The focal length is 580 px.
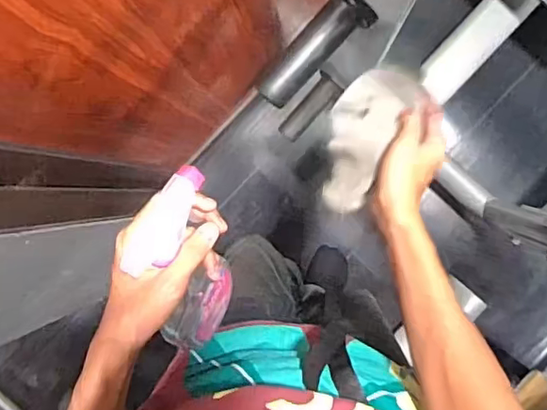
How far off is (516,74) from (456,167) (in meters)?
0.320

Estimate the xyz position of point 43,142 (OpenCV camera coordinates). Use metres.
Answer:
(-0.291, -0.079, 0.741)

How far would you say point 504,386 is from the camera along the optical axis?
48.8cm

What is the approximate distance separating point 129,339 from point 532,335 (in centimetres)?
121.8

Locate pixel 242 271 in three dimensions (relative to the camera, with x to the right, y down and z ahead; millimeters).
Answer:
(-49, 104, 911)

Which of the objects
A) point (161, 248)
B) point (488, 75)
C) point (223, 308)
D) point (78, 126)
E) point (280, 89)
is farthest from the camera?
point (488, 75)

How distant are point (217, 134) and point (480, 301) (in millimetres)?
738

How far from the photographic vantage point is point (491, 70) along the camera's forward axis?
4.466 feet

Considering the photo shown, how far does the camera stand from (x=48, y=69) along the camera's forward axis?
0.598m

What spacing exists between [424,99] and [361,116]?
70mm

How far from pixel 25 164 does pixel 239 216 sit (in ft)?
2.535

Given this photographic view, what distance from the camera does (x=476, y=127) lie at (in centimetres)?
138.7

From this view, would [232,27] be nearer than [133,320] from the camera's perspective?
No

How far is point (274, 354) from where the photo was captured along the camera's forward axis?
2.010ft

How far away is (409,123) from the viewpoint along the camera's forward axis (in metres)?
0.590

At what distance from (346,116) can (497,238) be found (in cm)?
84.4

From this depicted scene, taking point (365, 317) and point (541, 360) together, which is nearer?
point (365, 317)

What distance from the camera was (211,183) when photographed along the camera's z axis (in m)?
1.452

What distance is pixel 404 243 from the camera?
561 millimetres

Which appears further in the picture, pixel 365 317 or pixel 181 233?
pixel 365 317

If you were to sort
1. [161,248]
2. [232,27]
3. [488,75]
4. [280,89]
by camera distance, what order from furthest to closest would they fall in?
[488,75], [232,27], [280,89], [161,248]

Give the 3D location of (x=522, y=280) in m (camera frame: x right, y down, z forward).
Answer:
(0.576, 0.176, 1.341)

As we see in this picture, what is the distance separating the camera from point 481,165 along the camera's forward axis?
4.510 feet
